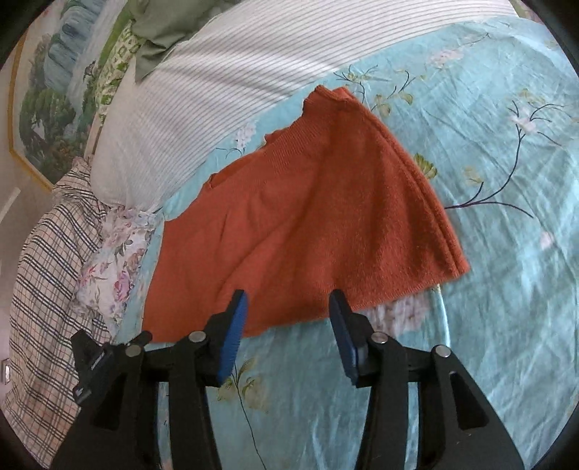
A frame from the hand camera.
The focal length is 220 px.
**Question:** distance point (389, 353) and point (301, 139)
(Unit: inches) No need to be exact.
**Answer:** 10 in

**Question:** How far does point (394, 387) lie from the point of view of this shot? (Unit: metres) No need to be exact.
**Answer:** 0.05 m

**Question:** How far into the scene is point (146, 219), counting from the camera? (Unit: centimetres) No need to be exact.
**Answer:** 67 cm

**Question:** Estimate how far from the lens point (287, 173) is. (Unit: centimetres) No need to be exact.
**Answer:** 27 cm

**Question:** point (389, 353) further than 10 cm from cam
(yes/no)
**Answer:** no

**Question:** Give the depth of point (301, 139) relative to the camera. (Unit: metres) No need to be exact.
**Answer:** 0.27 m

